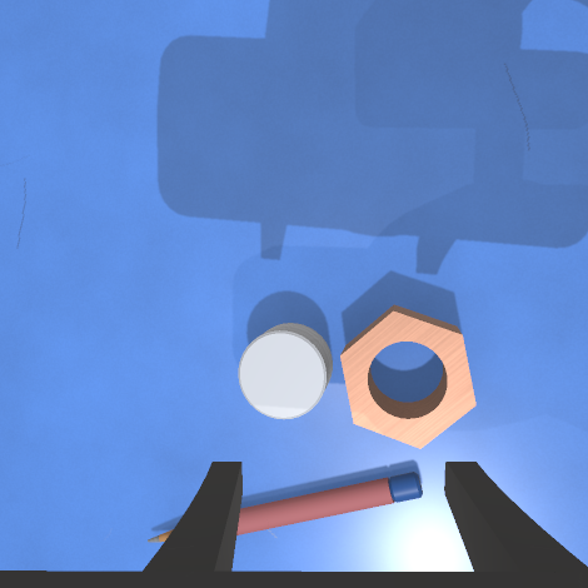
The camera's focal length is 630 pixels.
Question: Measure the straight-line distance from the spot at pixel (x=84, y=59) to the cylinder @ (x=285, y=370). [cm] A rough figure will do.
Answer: 14 cm.

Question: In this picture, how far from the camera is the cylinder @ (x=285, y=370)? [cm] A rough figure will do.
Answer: 20 cm.

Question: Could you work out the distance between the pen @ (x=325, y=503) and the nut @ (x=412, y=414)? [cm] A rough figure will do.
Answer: 5 cm.

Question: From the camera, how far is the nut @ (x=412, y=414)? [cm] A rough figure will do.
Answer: 20 cm.

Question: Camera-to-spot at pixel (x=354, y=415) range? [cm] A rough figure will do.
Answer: 20 cm.

